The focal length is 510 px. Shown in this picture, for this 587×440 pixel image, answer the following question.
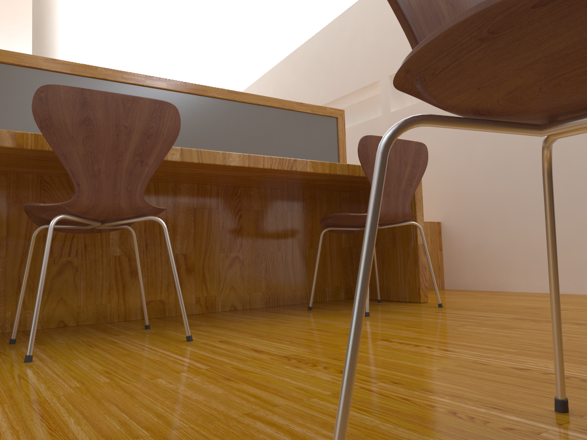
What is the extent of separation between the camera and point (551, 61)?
375mm

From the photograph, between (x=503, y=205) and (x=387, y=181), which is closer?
(x=387, y=181)

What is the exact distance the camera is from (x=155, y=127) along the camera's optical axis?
1435mm

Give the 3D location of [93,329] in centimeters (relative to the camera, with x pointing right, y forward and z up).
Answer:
(-70, 178, -38)

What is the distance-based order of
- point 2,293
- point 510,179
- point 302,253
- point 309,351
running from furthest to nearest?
point 510,179, point 302,253, point 2,293, point 309,351

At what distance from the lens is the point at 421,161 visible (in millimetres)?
2117

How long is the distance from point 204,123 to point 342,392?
6.48ft

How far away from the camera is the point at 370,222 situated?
1.61ft

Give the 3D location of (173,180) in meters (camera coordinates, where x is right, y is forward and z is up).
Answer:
(-0.49, 2.07, 0.16)

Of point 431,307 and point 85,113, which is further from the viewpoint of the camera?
point 431,307

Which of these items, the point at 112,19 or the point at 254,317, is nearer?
the point at 254,317

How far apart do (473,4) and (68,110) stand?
3.44ft

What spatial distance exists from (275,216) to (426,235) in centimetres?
110

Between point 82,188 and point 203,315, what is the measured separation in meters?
0.92

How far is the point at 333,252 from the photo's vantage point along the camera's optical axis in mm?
2606

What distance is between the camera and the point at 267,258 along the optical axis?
2381 millimetres

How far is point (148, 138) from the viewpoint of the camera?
142 cm

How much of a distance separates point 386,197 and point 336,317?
1.68 ft

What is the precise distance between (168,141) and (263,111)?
1.09 m

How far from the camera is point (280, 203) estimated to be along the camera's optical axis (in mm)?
2445

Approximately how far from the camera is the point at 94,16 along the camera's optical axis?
610cm

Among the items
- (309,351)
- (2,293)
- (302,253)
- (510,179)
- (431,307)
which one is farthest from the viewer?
(510,179)

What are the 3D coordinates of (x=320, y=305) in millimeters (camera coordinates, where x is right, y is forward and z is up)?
(123, 2353, -397)
